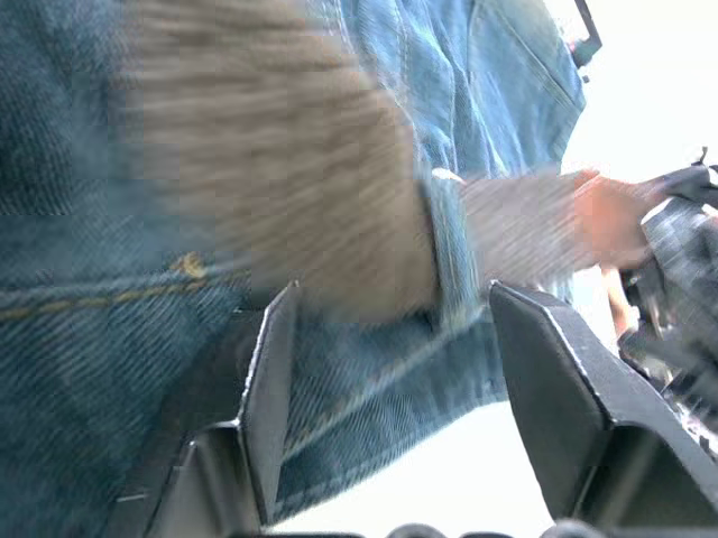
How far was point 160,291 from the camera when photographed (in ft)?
0.284

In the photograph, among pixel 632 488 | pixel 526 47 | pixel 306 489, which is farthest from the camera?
pixel 526 47

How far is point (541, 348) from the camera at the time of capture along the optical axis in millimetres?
75

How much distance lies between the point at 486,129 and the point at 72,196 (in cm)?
21.9

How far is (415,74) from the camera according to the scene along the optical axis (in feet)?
0.595

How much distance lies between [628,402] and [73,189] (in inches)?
3.84

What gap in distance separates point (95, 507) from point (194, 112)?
0.233 ft

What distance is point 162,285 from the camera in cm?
8.7

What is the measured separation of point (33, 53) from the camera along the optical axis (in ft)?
0.235

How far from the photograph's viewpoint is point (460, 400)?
0.485 feet

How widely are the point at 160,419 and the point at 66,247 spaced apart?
0.038 metres

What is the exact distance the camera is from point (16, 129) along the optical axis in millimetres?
69

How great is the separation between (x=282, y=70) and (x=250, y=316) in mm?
45

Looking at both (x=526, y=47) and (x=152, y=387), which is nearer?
(x=152, y=387)

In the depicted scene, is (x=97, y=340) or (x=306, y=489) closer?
(x=97, y=340)

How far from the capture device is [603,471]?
0.062 meters

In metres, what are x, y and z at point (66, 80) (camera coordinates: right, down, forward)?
(-0.052, -0.033, 0.075)

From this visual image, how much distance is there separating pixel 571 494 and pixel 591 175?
0.470 feet

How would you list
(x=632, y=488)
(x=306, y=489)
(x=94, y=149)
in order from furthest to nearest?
1. (x=306, y=489)
2. (x=94, y=149)
3. (x=632, y=488)

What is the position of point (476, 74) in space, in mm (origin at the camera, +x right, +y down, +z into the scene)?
(68, -114, 259)

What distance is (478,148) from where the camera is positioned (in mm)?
221

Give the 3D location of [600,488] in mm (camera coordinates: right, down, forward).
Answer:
(35, 32, 62)

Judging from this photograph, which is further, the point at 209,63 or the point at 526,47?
the point at 526,47
